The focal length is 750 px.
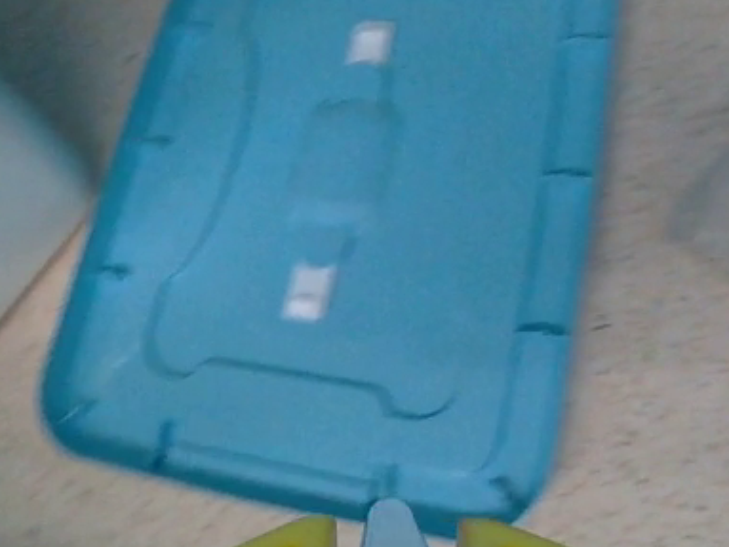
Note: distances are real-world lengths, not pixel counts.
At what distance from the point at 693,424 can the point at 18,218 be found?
321 millimetres

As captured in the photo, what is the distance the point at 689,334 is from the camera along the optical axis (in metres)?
0.309

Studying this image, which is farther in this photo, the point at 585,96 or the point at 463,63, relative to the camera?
the point at 463,63

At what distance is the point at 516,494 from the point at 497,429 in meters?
0.027

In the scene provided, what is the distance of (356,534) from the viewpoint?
0.315m

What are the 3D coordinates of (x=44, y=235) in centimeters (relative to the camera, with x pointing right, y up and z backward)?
(-16.3, 1.9, -38.6)

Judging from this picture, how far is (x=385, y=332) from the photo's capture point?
13.32 inches

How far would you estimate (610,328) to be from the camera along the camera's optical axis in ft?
1.044

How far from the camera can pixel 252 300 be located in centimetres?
36.2

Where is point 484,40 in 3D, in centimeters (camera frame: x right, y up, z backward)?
(6.1, 11.8, -37.9)

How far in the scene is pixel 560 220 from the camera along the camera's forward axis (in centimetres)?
33.5

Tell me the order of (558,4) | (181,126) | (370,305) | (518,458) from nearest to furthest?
(518,458) < (370,305) < (558,4) < (181,126)

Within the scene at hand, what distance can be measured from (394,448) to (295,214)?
0.413 ft

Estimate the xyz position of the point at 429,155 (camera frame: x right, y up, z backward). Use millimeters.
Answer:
(32, 57, -364)

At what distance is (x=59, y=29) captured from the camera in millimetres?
464

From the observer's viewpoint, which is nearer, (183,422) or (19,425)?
(183,422)

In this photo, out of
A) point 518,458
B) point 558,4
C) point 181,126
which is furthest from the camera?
point 181,126

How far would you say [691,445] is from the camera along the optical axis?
0.294 metres

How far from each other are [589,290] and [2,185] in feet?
0.885

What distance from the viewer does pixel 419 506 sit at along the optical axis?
0.309m

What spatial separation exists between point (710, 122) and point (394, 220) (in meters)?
0.153

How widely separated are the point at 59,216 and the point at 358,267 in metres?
0.160

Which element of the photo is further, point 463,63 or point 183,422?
point 463,63
